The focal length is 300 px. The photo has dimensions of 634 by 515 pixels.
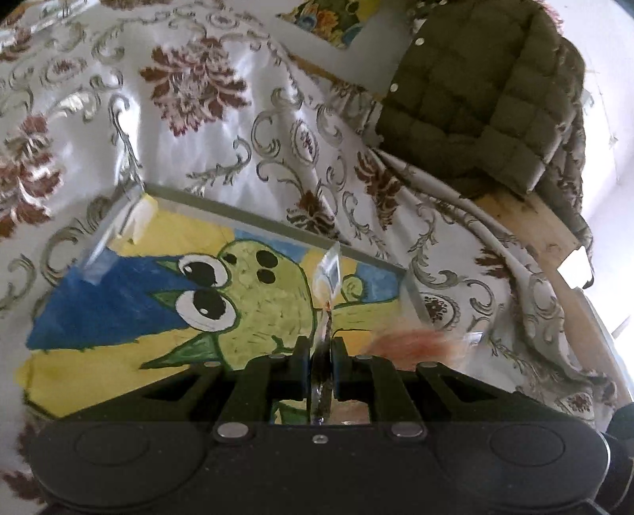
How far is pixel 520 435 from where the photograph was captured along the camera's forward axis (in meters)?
0.046

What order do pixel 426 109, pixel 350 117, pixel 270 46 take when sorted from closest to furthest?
pixel 270 46 < pixel 426 109 < pixel 350 117

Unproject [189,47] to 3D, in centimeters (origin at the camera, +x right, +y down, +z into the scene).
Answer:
(-18.7, -32.3, 29.9)

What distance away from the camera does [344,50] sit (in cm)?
68.7

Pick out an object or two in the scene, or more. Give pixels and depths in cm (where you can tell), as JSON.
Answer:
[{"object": "clear snack packet", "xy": [327, 277]}, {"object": "shallow tray", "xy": [276, 226], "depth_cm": 32.3}, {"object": "olive quilted jacket", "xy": [488, 80], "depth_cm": 42.7}]

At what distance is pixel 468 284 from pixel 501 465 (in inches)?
14.83

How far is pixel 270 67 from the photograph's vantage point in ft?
1.218

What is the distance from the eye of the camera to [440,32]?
44.9 cm

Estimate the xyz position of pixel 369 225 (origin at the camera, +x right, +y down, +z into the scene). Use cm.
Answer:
(7.3, -7.2, 43.4)

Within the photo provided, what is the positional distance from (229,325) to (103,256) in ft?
0.417

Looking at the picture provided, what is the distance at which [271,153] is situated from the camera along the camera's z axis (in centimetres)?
37.1

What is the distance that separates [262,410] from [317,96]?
49.3 cm

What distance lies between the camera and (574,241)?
37.5 cm

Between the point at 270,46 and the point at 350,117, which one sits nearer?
the point at 270,46

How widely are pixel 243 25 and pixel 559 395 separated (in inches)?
30.06

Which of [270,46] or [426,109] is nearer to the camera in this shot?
[270,46]

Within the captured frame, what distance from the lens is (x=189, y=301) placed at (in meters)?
0.237

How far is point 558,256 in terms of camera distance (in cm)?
39.9
